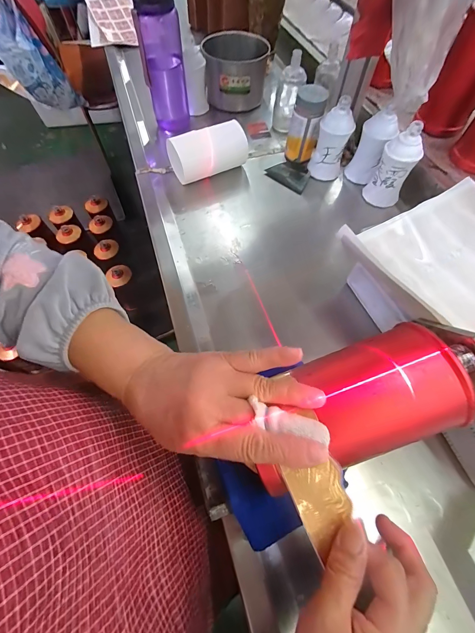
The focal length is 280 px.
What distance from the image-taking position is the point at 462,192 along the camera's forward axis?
41.6cm

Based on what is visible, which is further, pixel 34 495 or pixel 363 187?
pixel 363 187

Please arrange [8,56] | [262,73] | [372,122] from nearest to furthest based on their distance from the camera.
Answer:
[372,122]
[262,73]
[8,56]

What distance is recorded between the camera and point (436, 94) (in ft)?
1.64

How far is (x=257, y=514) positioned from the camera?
23.9cm

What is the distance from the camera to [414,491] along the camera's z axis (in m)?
0.29

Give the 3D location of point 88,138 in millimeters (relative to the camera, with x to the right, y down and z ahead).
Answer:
(-900, -1069, 1692)

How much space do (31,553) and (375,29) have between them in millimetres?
666

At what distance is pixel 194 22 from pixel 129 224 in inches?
27.83

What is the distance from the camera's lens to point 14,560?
0.423 ft

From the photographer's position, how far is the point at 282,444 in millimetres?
177

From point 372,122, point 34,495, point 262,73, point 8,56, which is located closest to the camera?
point 34,495

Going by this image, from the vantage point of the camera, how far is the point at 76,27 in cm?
193.0

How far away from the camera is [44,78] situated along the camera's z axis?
3.157ft

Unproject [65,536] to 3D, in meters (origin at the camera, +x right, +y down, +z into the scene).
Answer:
(-0.099, 0.127, 0.160)

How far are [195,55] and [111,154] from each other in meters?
1.40

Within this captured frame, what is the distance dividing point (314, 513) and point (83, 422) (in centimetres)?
19.0

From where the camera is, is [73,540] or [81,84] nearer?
[73,540]

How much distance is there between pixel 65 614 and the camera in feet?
0.49

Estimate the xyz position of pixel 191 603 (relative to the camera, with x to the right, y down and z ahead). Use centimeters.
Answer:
(-4.1, 25.4, 24.7)

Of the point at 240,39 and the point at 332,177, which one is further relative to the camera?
the point at 240,39

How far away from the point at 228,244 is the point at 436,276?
0.940ft

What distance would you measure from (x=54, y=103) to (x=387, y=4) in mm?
1169
